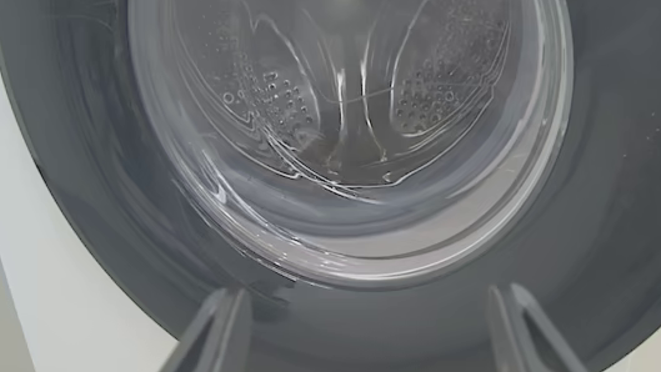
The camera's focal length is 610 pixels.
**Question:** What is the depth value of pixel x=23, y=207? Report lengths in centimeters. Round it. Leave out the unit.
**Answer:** 43

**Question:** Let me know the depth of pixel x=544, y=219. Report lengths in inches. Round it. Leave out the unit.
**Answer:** 12

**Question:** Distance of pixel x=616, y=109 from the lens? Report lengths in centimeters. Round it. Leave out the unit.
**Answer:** 28

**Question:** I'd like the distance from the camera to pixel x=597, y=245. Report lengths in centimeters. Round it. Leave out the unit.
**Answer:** 30

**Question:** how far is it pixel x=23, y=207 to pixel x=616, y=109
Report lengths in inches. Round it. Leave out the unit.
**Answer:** 15

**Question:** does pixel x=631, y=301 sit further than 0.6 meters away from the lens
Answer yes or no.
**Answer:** no

